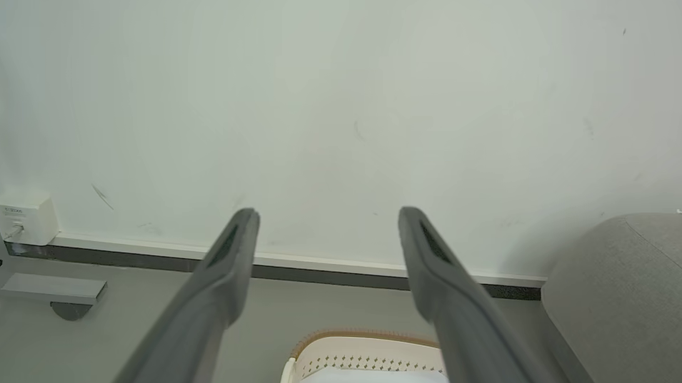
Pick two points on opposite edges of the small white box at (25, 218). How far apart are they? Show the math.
Real span ~ 10.5 cm
Endpoints: (25, 190), (25, 243)
Apparent span = 243 - 190 = 53 px
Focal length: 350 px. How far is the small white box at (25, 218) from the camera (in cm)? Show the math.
Depth = focal length * real span / apparent span = 350 * 10.5 / 53 = 69.3 cm
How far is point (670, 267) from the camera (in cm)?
47.7
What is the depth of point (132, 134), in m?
0.617
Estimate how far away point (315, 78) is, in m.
0.579
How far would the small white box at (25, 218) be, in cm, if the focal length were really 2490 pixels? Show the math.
Depth = focal length * real span / apparent span = 2490 * 10.5 / 53 = 493.3 cm
